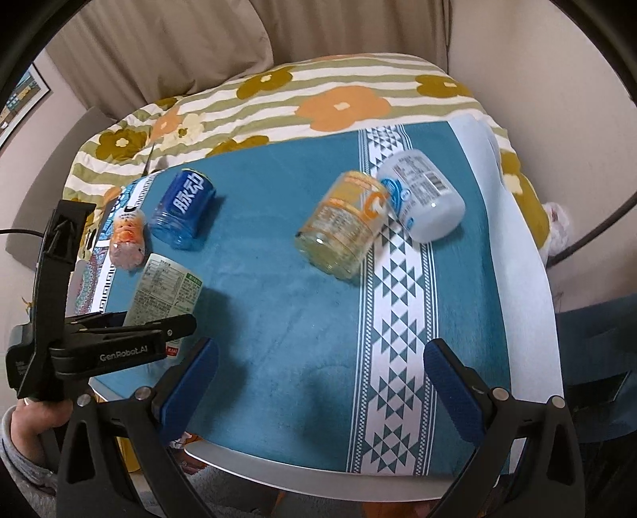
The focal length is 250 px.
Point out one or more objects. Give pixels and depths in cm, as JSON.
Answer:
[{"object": "blue cloth", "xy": [278, 302], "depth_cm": 23.0}, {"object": "flowered quilt", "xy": [318, 99], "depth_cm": 66.8}]

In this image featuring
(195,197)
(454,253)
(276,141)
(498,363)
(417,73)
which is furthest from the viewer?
(417,73)

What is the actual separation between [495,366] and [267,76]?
3.916 feet

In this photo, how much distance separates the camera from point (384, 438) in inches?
6.45

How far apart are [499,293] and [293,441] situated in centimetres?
21.2

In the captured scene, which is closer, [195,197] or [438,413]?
[438,413]

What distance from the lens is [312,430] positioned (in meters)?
0.177

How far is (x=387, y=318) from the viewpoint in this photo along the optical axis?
204 millimetres

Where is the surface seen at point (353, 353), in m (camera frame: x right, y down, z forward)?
(0.029, 0.069, 0.198)

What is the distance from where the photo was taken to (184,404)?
71 mm

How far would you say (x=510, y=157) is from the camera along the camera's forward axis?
0.369 m

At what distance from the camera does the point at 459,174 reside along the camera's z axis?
9.70 inches

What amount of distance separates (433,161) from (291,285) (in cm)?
23.0

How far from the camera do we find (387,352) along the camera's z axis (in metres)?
0.193

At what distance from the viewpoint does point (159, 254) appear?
293 mm

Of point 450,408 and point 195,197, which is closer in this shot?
point 450,408

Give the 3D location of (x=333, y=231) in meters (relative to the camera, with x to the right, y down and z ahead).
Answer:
(0.011, -0.031, 0.184)

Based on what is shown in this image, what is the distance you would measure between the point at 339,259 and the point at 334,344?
0.074 metres
